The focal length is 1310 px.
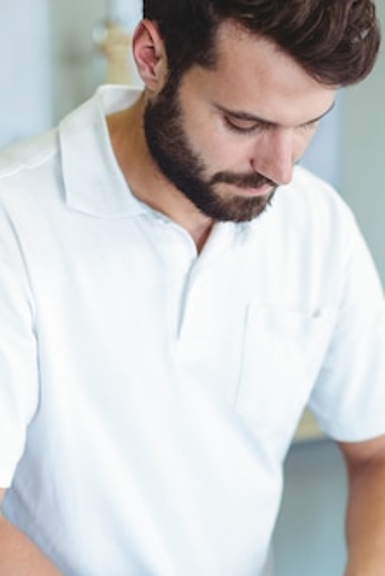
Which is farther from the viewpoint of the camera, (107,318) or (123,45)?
(123,45)

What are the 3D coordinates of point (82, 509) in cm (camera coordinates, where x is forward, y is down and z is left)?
(156, 27, 13)

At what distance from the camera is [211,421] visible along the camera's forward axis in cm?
163

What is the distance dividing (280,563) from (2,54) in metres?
1.58

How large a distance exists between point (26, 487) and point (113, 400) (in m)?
0.15

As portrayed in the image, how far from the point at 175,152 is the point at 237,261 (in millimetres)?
222

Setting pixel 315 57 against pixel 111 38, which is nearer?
pixel 315 57

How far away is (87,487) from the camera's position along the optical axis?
155 cm

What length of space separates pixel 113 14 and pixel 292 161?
1802 millimetres

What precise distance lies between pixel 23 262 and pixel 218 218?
230 mm

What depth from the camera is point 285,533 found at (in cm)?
361

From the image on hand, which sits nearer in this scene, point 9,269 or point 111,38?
point 9,269

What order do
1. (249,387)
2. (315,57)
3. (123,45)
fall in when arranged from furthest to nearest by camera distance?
(123,45) → (249,387) → (315,57)

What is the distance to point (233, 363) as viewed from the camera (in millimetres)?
1645

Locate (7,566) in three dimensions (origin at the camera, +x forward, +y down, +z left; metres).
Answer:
(1.41, 0.30, 0.20)

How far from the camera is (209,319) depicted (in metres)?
1.63

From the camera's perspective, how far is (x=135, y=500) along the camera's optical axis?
158 cm

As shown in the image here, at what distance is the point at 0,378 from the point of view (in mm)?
1443

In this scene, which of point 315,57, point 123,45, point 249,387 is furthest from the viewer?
point 123,45

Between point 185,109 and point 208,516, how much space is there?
0.53 metres

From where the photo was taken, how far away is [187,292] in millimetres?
1597

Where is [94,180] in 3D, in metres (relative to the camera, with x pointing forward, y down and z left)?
(1.56, -0.13, 0.12)

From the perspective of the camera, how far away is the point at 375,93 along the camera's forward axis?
356 cm
